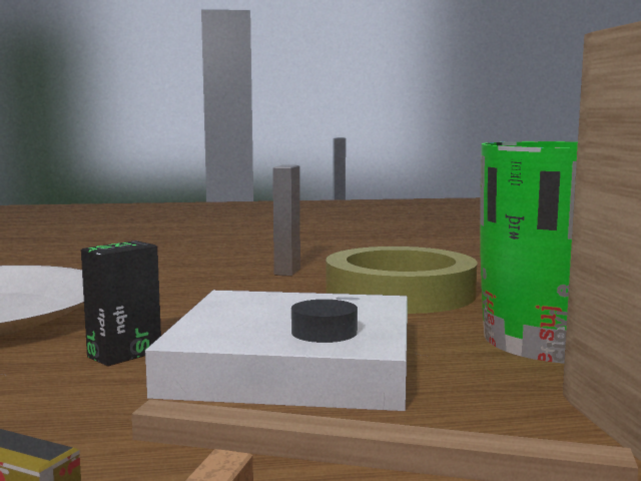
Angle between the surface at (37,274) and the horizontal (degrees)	34
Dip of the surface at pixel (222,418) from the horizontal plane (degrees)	1
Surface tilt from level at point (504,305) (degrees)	85
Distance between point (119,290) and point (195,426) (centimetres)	11.2
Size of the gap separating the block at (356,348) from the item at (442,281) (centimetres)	4.4
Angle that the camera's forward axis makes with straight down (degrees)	80
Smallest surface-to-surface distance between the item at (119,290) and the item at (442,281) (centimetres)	13.7
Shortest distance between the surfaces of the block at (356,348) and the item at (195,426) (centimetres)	2.6
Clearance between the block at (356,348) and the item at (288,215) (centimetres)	13.9
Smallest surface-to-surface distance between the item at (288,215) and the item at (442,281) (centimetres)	4.3
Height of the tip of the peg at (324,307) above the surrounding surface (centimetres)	1.2
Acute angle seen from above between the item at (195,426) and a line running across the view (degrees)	14
